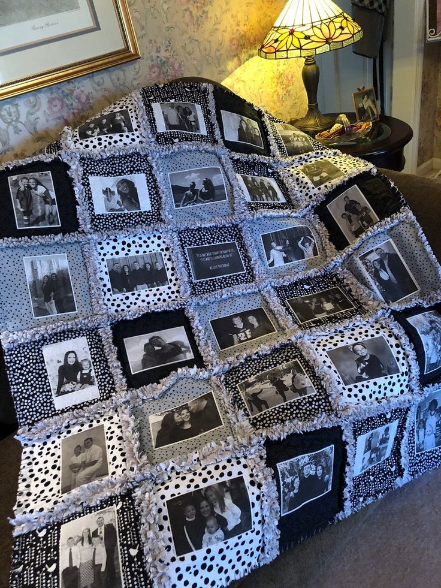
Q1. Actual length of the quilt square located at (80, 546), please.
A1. About 21.8 centimeters.

